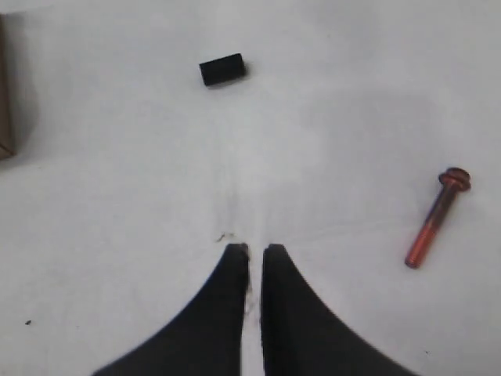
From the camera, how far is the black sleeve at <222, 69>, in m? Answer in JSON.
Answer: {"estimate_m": 0.296}
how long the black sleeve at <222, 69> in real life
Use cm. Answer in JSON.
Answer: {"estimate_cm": 3.5}
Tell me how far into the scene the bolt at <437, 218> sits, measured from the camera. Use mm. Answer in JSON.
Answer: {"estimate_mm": 254}
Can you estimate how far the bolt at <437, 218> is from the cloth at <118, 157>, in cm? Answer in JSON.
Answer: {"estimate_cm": 22.7}
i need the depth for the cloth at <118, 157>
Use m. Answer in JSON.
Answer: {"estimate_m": 0.283}
